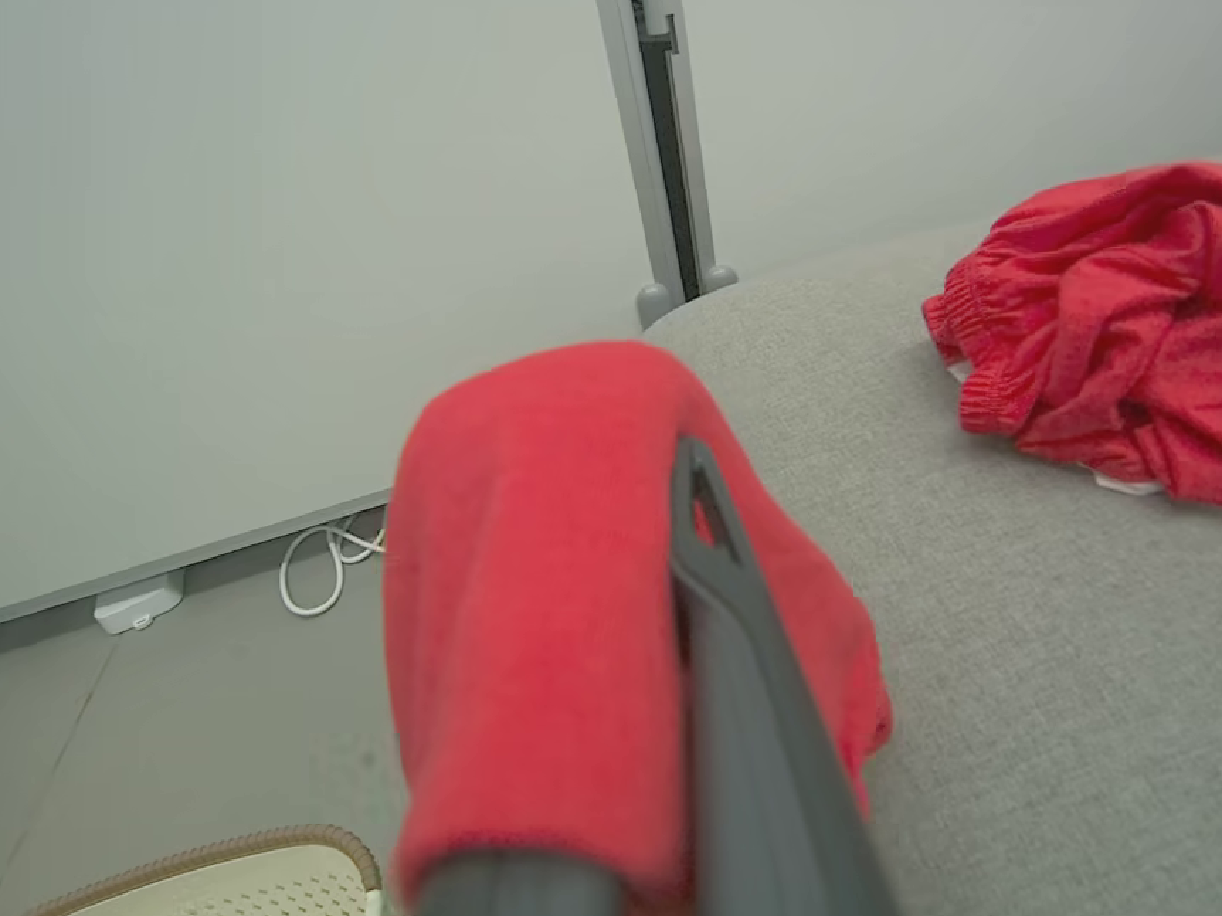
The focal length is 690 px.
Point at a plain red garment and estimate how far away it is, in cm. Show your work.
Pixel: (1154, 311)
Opposite edges: (1108, 475), (1200, 164)
Apparent span = sqrt((1200 - 1108)^2 + (475 - 164)^2) = 324 px
True span: about 11.6 cm
Distance from the camera = focal length * true span / apparent span = 690 * 11.6 / 324 = 24.7 cm
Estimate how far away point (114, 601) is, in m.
0.820
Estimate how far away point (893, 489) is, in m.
0.294
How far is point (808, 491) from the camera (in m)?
0.310
